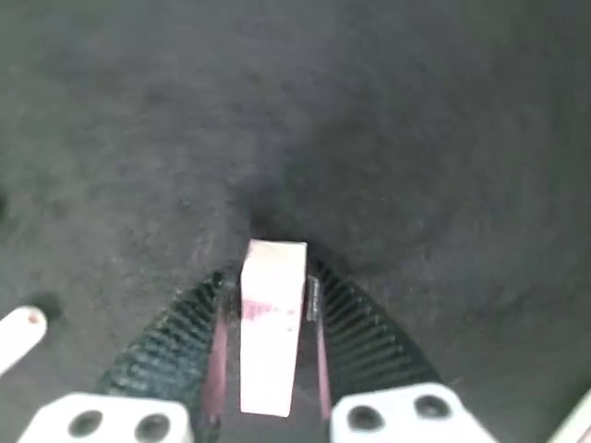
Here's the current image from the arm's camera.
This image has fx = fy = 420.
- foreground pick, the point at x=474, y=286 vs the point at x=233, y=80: point at x=233, y=80
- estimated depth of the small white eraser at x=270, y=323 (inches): 4.6
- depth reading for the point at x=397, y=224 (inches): 4.7
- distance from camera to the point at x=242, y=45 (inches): 3.8
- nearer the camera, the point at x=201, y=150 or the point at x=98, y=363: point at x=201, y=150
